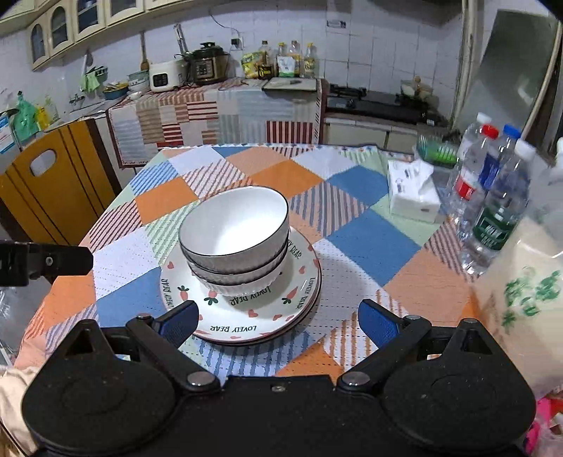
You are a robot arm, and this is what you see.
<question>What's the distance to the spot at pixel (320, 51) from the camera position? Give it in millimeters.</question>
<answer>Approximately 1301 mm.</answer>
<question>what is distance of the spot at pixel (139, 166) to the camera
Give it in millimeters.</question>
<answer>Approximately 1563 mm.</answer>
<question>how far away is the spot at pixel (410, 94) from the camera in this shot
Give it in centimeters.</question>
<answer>Approximately 118.2 cm.</answer>
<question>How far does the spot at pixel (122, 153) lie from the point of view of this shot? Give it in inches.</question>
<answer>Approximately 59.1 in.</answer>
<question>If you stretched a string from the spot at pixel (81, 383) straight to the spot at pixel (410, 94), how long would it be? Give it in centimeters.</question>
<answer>Approximately 165.9 cm.</answer>
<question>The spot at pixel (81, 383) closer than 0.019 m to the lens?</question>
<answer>No.</answer>
